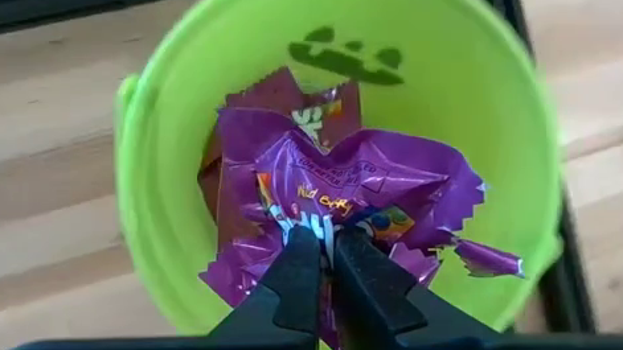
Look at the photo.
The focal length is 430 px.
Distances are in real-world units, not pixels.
Find the distance between point <146, 40> and point <111, 245>. A rough figure will do.
Answer: 12 cm
In terms of distance from the camera, by what margin does point <564, 62> exceed point <111, 245>? A rough figure will do.
Answer: 6 cm
From the camera, how far is point <511, 107>? A rough figure will do.
Answer: 16 cm
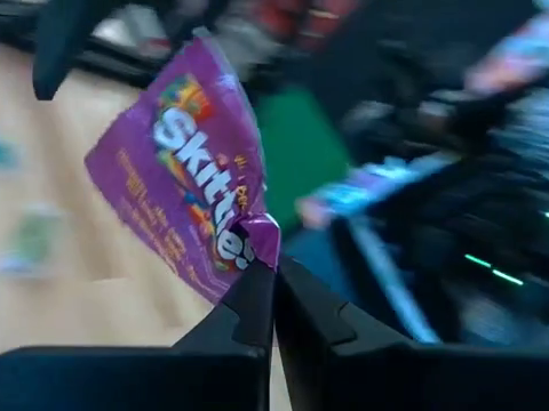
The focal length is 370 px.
Find the distance between point <7, 276> and point <130, 211>. A rough figure will do.
Answer: 21 cm
In terms of distance from the camera, by what margin does point <118, 48> exceed point <324, 292>? A rough figure will do.
Answer: 47 cm
From the camera, how far is point <42, 206>? A rough figure will do.
Answer: 32 cm
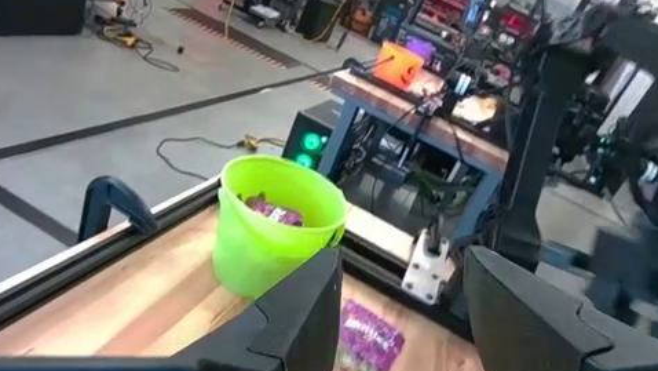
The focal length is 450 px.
Find the distance between point <434, 186> and point <172, 188>. A rough figure will do.
Answer: 151 cm
In terms of distance from the camera, by what margin does point <88, 87> exceed point <533, 155>? A rough figure will do.
Answer: 231 cm
From the camera, how far is point <25, 87>? A rough figure will do.
Answer: 256 cm
